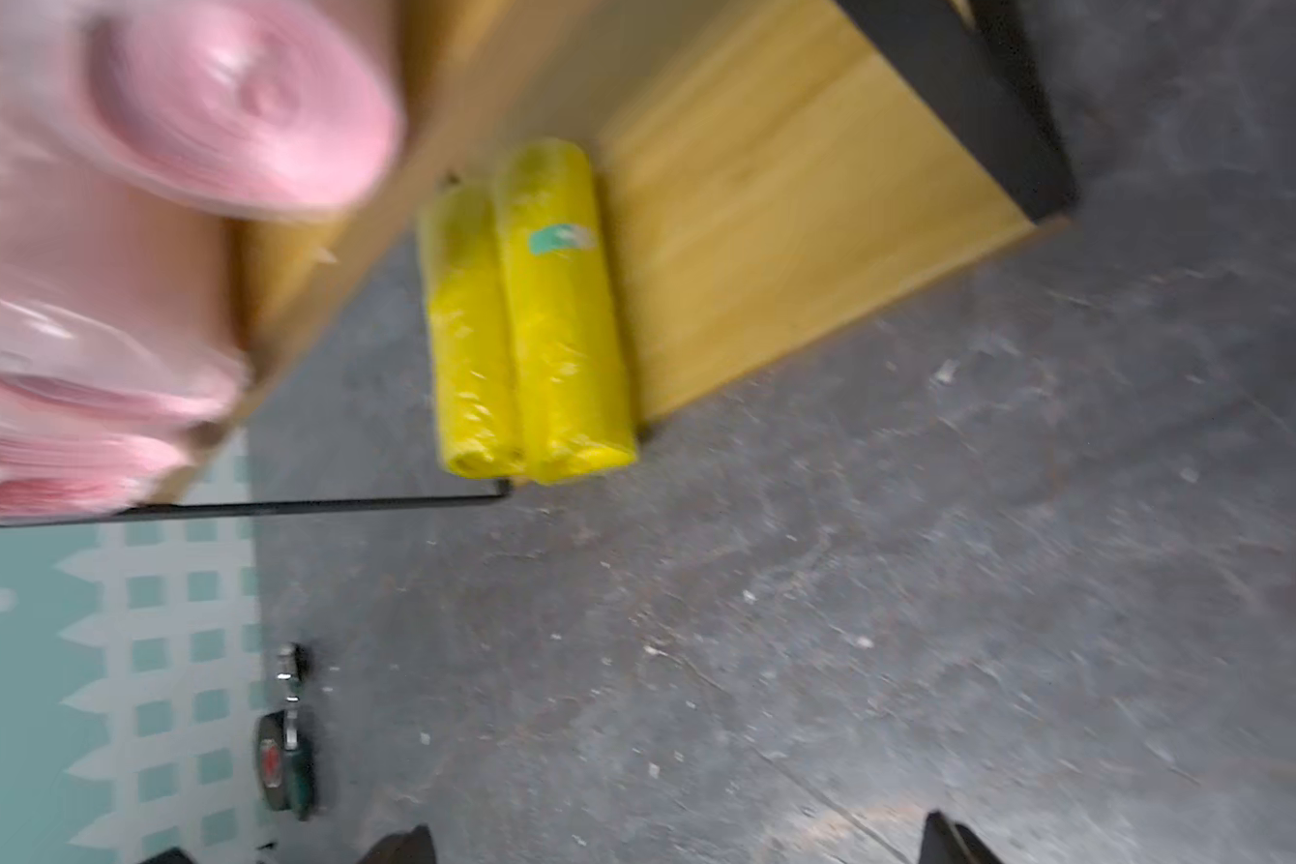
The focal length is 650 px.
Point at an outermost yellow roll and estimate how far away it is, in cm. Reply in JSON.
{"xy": [569, 353], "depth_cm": 27.8}
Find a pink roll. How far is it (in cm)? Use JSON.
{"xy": [208, 67], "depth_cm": 9.9}
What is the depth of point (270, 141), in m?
0.113
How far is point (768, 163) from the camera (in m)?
0.257
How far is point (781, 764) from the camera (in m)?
0.271
